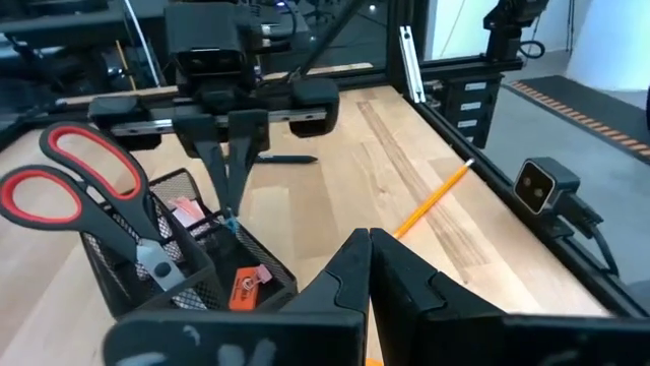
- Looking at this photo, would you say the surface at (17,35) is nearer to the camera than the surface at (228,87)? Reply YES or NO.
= NO
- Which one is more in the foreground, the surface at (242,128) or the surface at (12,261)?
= surface at (242,128)
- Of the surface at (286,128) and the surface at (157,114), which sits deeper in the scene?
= surface at (286,128)
